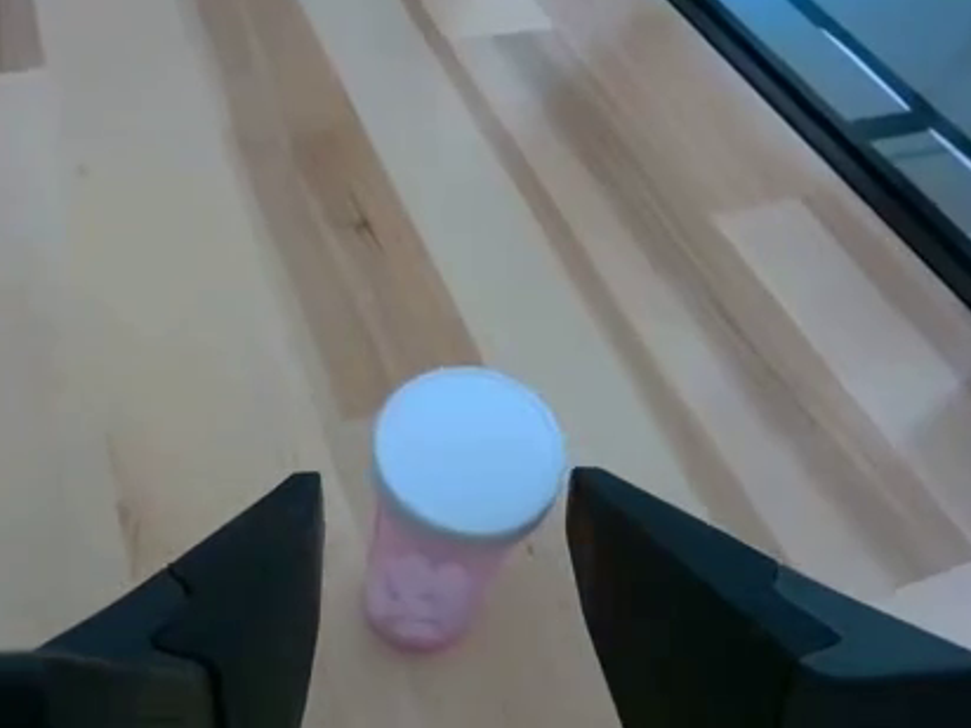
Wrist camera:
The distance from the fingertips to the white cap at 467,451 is 0.4 in.
